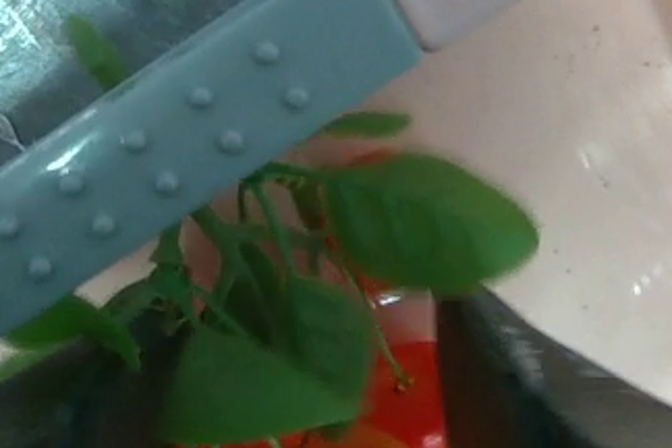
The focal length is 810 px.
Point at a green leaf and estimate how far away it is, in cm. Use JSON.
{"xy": [422, 225], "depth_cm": 12.2}
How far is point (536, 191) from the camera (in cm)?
16.1
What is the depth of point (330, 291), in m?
0.12
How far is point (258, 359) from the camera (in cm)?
11.6
